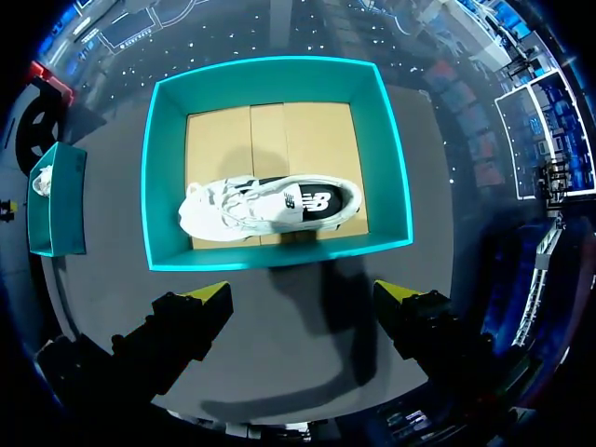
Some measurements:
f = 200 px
From the viewpoint of this photo, the spot at pixel x=202, y=133 is 343 millimeters away.
The spot at pixel x=414, y=101 is at a depth of 411 millimeters.
Measured from the camera, the spot at pixel x=265, y=313 sits behind the spot at pixel x=163, y=237 by 111 millimeters.
From where the picture was taken, the spot at pixel x=163, y=277 is about 334 millimeters away.
